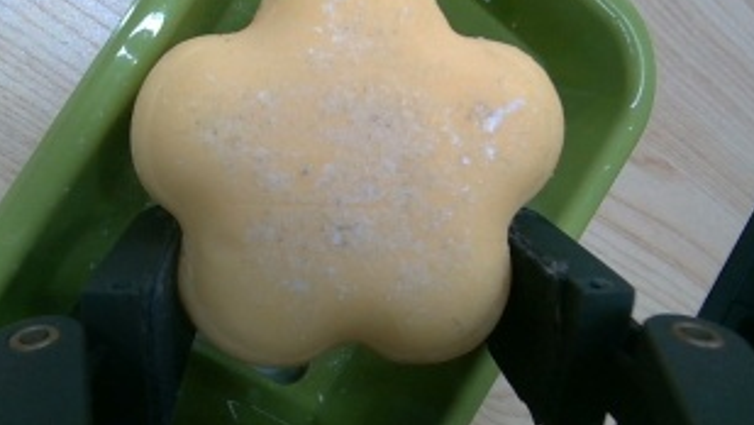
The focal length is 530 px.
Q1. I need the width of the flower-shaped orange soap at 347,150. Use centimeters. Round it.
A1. Around 6 cm

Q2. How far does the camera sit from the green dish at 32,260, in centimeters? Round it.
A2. Around 9 cm

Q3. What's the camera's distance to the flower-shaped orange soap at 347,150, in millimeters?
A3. Around 71 mm

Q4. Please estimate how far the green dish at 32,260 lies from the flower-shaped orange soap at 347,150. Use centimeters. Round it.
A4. Around 5 cm

